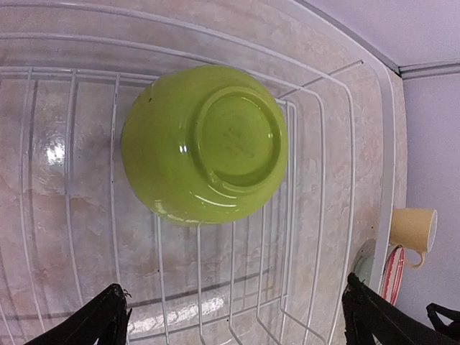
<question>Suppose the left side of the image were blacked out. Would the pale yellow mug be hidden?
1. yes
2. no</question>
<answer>2. no</answer>
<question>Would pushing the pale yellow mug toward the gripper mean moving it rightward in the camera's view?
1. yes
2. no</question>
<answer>2. no</answer>
